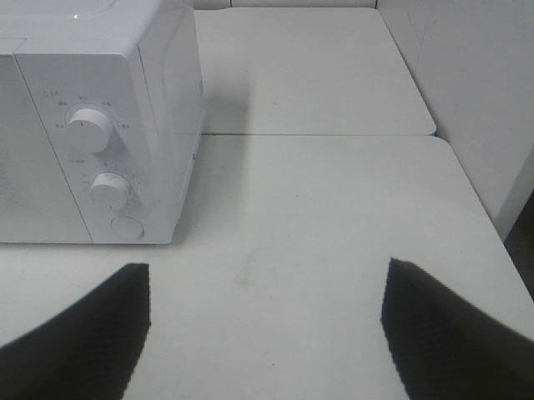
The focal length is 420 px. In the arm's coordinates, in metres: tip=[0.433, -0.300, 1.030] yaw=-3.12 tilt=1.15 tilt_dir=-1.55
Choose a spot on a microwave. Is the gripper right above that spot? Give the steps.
Microwave: pixel (103, 103)
Going straight down, the gripper lands: below the image
Gap right in the image: about -0.138 m
Gap up in the image: about 0.247 m
Image right, in the arm's axes = (cos(yaw), sin(yaw)) = (cos(-3.12), sin(-3.12)) = (-1.000, -0.022)
Image up, in the arm's axes = (-sin(yaw), cos(yaw)) = (0.022, -1.000)
Move = gap right * image right + gap up * image up = -0.138 * (-1.000, -0.022) + 0.247 * (0.022, -1.000) = (0.143, -0.244) m
Goal = tip + move = (0.433, -0.300) + (0.143, -0.244) = (0.576, -0.544) m
Length of the move = sqrt(0.143^2 + (-0.244)^2) = 0.283 m
Lined up (within 0.02 m)? 0.283 >= 0.02, so no
